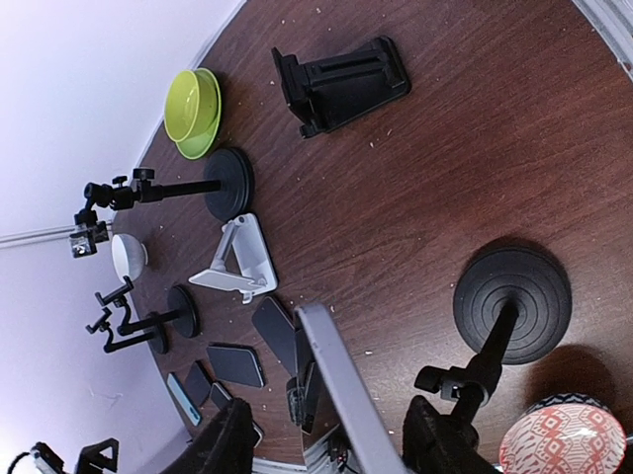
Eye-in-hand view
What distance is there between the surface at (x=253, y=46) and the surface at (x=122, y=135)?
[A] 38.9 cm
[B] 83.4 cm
A
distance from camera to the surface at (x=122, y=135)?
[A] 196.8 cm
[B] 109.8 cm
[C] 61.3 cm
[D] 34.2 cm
C
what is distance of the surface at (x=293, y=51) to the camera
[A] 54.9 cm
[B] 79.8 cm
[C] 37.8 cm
C
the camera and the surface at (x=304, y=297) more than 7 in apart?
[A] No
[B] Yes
B
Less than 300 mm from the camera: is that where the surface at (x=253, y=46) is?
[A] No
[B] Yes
A
